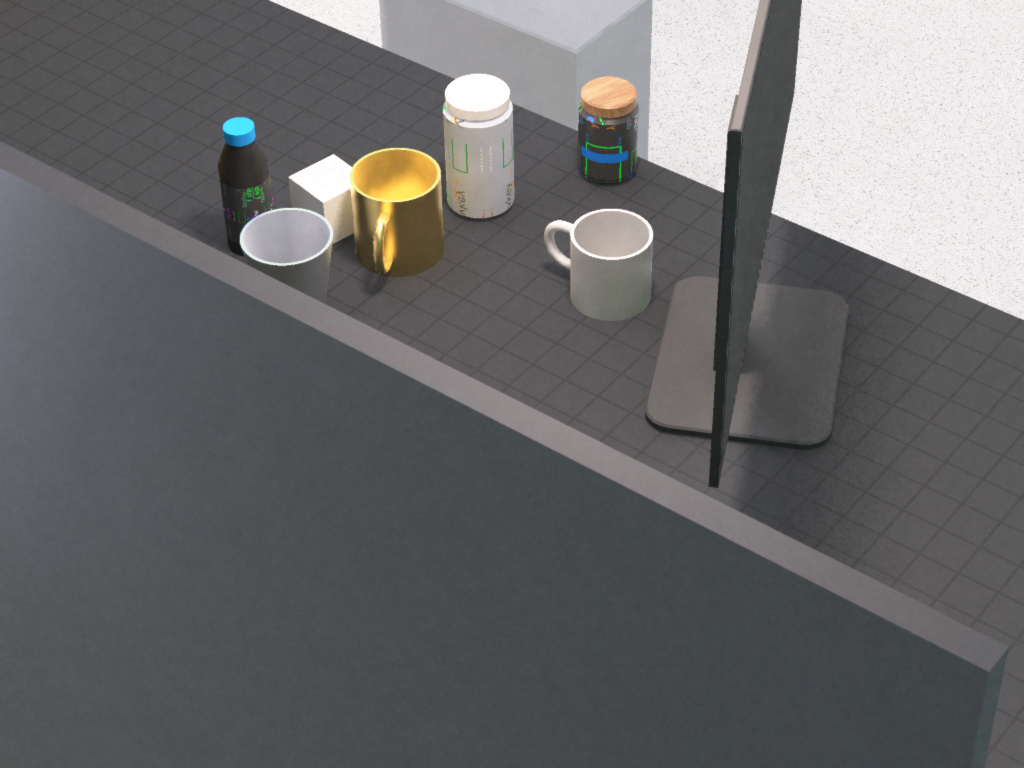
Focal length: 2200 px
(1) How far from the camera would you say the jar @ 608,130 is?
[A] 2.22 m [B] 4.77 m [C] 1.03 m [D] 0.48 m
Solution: A
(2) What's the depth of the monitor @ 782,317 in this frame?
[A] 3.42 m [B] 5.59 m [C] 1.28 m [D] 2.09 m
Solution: D
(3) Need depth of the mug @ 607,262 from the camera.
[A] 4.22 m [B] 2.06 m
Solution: B
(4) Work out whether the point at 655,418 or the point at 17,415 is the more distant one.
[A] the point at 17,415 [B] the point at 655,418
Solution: B
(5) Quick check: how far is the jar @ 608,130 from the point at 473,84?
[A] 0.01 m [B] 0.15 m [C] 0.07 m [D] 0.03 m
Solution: B
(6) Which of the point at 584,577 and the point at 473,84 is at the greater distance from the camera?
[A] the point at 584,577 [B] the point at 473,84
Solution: B
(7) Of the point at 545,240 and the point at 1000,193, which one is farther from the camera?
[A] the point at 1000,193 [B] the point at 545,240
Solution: A
